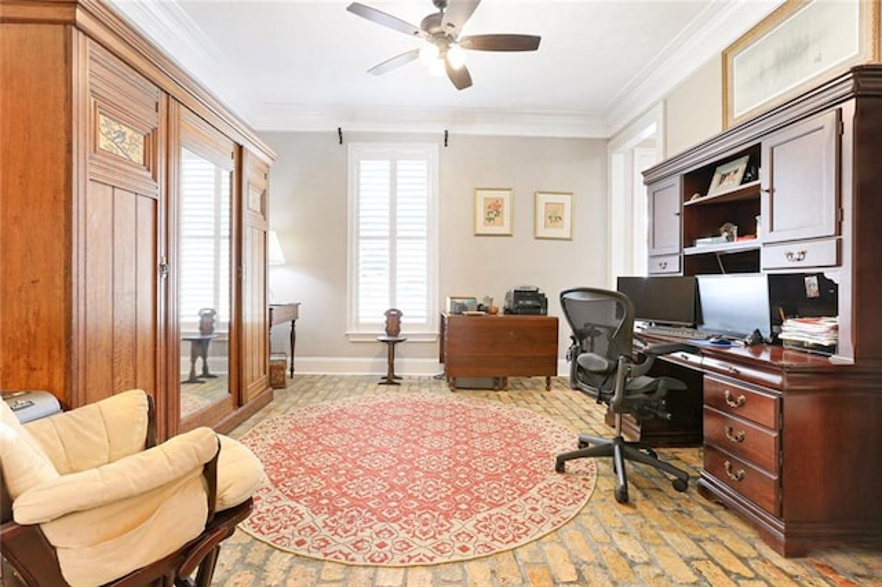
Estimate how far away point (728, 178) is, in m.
2.520
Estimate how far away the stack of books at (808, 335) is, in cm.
178.5
